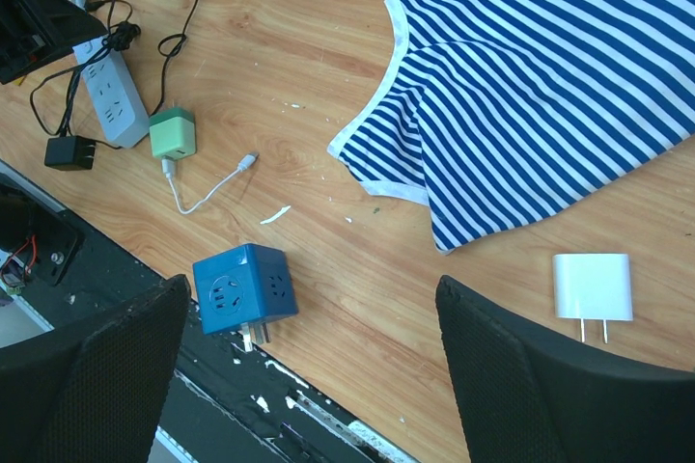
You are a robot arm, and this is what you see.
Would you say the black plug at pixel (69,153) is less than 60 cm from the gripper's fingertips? yes
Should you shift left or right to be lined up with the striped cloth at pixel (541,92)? That's right.
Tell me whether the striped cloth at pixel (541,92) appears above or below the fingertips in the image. In the image, the striped cloth at pixel (541,92) is above the fingertips.
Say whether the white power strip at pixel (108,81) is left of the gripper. yes
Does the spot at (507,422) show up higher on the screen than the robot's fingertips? No.
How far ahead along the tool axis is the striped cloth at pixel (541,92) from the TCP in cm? 18.3 cm more.
